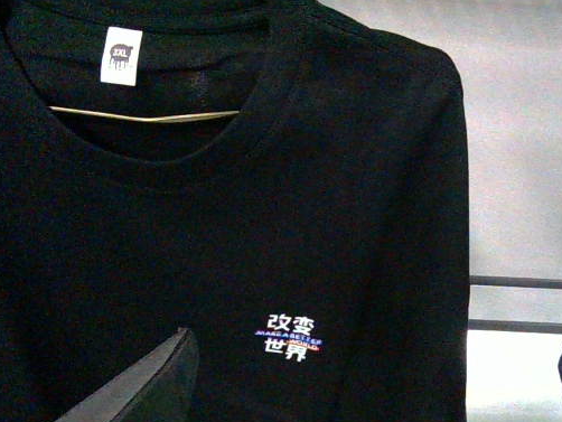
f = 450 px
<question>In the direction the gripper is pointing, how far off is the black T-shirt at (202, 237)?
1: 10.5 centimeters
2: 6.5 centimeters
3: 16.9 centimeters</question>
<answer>3</answer>
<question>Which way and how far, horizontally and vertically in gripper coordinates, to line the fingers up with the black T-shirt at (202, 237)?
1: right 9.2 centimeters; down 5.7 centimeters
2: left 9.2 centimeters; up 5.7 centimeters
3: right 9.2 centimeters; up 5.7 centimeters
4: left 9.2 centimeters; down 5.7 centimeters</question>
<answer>4</answer>
